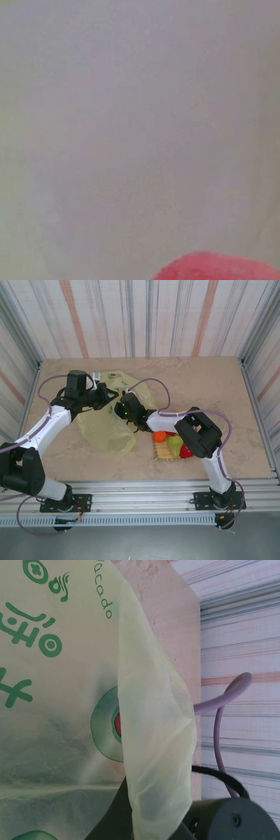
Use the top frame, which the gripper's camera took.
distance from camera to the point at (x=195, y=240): 199 millimetres
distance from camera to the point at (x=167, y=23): 259 millimetres
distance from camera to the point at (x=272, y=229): 176 millimetres
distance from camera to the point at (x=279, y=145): 188 millimetres
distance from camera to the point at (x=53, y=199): 276 millimetres
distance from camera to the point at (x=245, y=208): 188 millimetres
